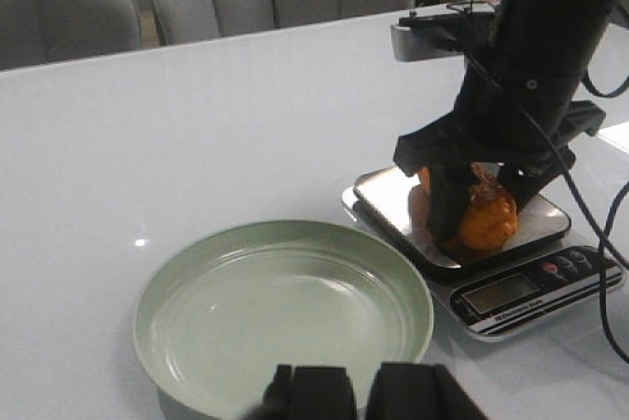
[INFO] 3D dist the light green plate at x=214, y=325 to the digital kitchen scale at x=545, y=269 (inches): 10
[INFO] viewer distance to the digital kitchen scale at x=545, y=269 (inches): 18
